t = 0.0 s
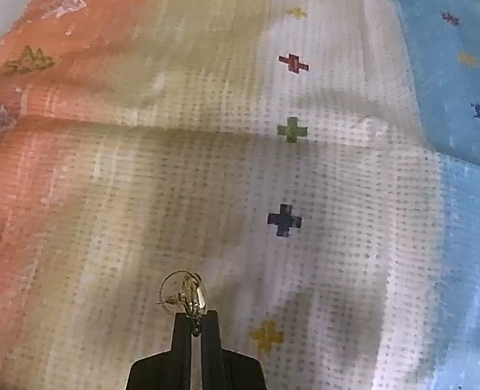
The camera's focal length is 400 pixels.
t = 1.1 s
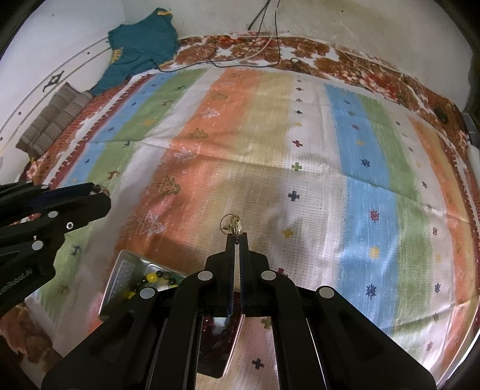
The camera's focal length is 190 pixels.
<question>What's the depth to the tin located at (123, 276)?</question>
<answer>161 millimeters</answer>
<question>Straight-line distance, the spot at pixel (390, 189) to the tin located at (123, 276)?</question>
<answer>431 millimeters</answer>
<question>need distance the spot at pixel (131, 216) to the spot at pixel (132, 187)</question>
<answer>55 millimeters</answer>
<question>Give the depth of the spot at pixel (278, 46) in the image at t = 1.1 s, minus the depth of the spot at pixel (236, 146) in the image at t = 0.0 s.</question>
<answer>367 millimeters</answer>
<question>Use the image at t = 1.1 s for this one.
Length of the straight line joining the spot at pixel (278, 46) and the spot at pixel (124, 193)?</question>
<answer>786 millimeters</answer>
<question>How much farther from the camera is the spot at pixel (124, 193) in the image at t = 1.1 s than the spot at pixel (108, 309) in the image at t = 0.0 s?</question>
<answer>99 millimeters</answer>
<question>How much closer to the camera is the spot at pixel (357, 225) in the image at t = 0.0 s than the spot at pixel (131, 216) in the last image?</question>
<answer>55 millimeters</answer>
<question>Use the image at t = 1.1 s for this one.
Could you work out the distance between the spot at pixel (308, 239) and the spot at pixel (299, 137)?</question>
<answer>191 millimeters</answer>
